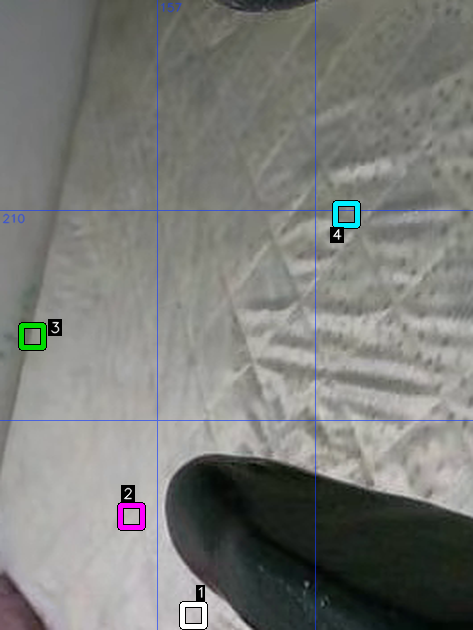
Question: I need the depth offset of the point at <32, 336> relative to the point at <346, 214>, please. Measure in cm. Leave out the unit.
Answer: 73.1

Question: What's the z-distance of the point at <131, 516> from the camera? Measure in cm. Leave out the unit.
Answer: 96.9

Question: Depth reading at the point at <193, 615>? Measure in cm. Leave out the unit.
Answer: 81.4

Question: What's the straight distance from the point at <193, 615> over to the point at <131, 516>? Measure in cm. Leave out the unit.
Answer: 19.1

